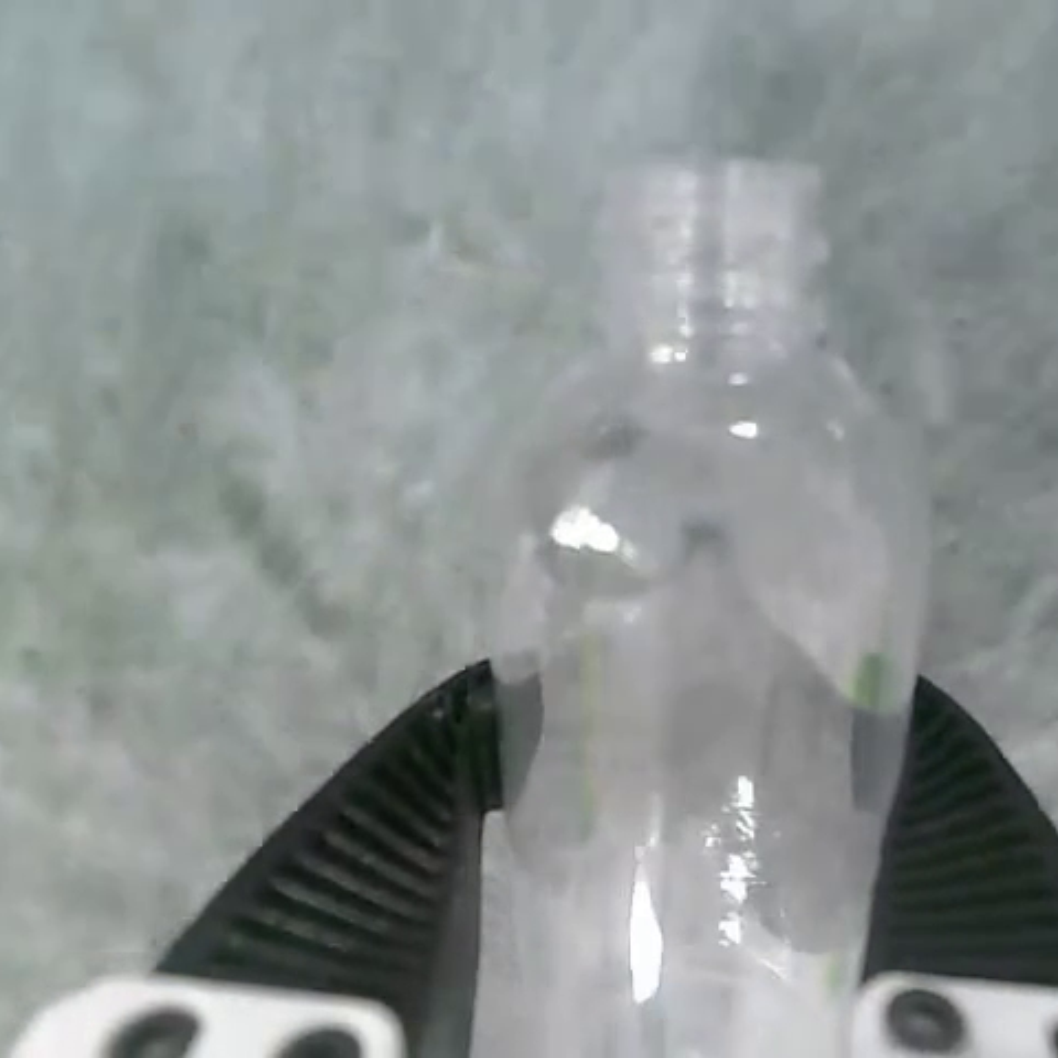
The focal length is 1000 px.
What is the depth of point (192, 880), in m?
0.146
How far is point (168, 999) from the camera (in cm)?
7.4
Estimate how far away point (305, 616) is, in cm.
12.5
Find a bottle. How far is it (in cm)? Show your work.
Location: (706, 651)
Edges: (504, 596), (919, 633)
Span in pixels = √((919 - 504)² + (633 - 596)²) = 417 px
Physical span ≈ 4.8 cm
Depth = focal length × physical span / span in pixels = 1000 × 4.8 / 417 = 11.5 cm
